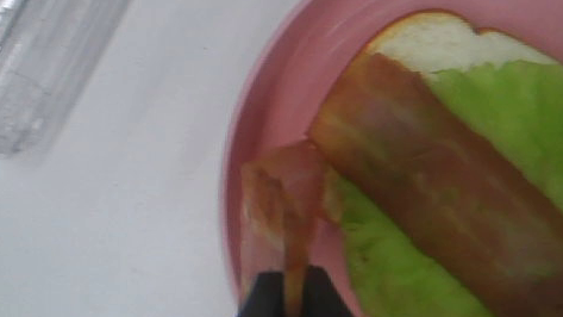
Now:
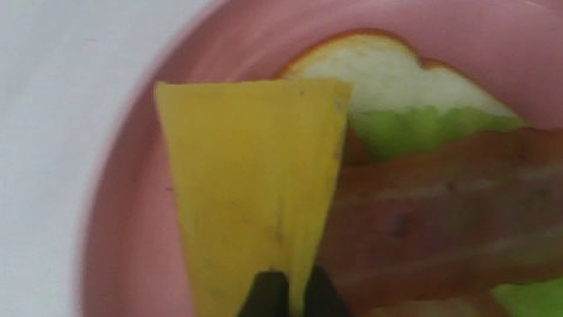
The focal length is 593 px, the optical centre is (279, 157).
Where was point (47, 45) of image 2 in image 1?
[169, 57]
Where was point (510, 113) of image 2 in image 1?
[553, 62]
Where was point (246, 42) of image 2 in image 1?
[329, 32]
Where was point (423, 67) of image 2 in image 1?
[477, 33]
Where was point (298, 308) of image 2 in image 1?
on the gripper
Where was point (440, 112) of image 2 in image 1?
[496, 66]
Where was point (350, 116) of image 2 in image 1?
[422, 77]
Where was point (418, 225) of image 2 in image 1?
[489, 158]
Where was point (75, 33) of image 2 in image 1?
[190, 45]
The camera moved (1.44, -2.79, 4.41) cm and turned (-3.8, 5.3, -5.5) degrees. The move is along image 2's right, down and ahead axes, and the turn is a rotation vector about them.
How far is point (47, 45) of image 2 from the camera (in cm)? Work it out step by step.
Match in image 1: (169, 57)
Lens distortion: small
With the camera's turn undone = (169, 57) rotated by (3.8, -5.3, 5.5) degrees = (122, 0)
Shift in x = 122 − 47 = 75 px
Pixels from centre = 122 − 279 = -157 px
Depth = (focal length × move right − pixels from centre × move ahead) / shift = (593 × 1.44 − (-157) × 4.41) / 75 = (853.92 − (-692.37)) / 75 = 1546.29 / 75 = 20.6 cm
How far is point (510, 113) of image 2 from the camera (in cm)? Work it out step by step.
Match in image 1: (553, 62)
Lens distortion: small
With the camera's turn undone = (553, 62) rotated by (3.8, -5.3, 5.5) degrees = (501, 49)
Shift in y = 49 − 113 = -64 px
Pixels from centre = 49 − 157 = -108 px
Depth = (focal length × move down − pixels from centre × move ahead) / shift = (593 × (-2.79) − (-108) × 4.41) / (-64) = (-1654.47 − (-476.28)) / (-64) = -1178.19 / (-64) = 18.4 cm
